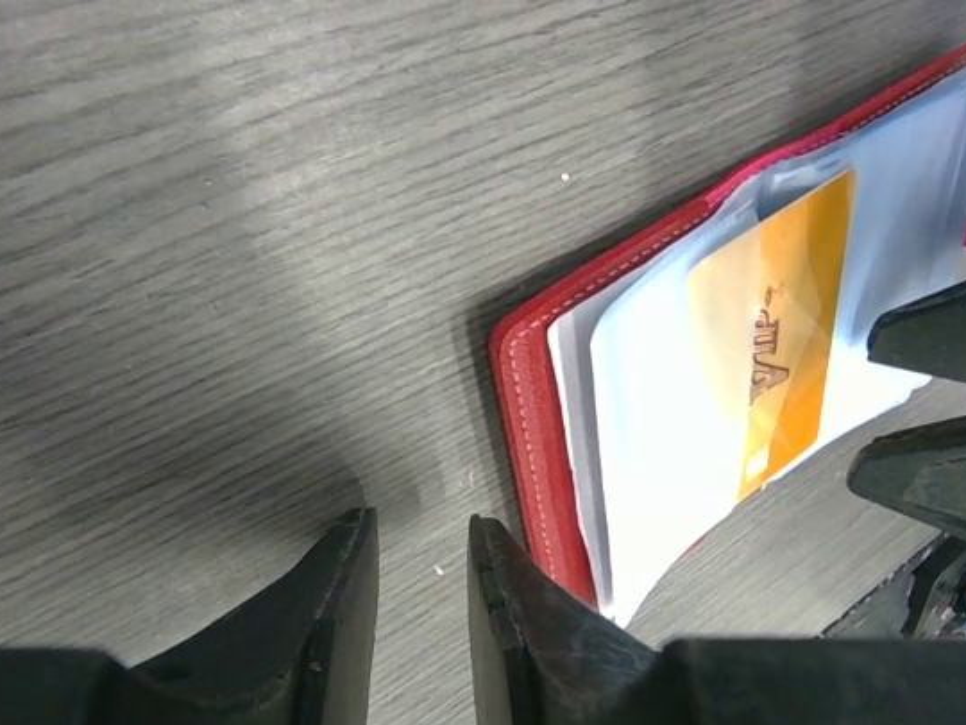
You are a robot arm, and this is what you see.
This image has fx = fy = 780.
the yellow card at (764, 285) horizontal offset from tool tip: Right 8 centimetres.
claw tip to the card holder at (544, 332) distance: 4 centimetres.
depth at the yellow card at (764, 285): 17 centimetres.
